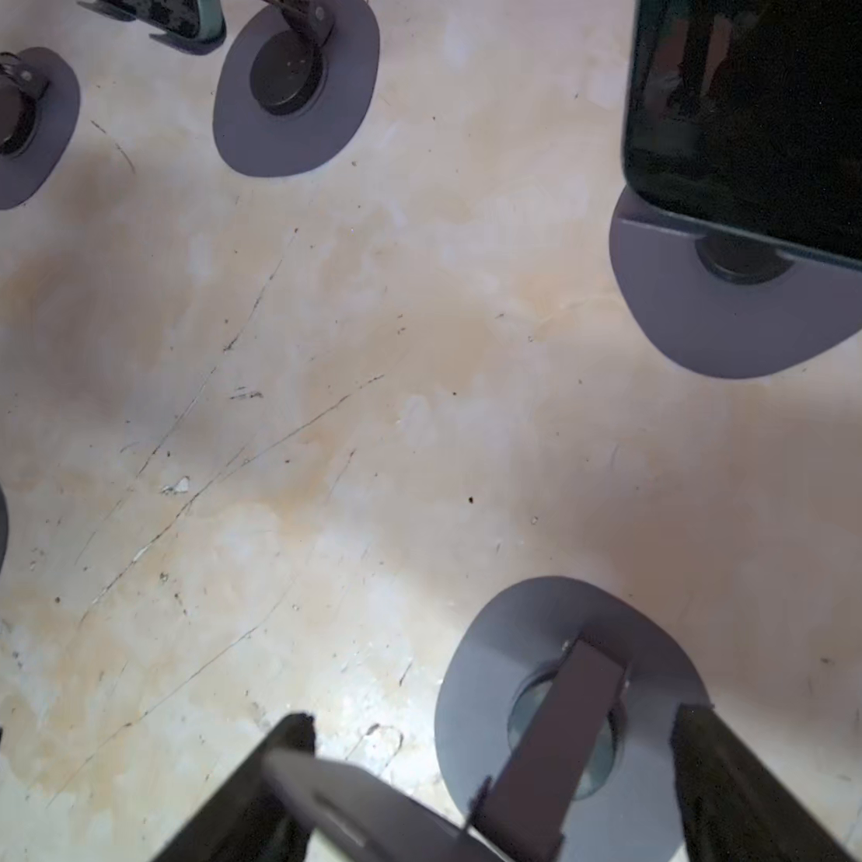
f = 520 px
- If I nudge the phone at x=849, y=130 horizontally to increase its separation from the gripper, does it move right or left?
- right
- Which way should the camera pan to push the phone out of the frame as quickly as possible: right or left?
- left
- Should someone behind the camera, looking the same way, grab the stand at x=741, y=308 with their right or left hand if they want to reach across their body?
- left
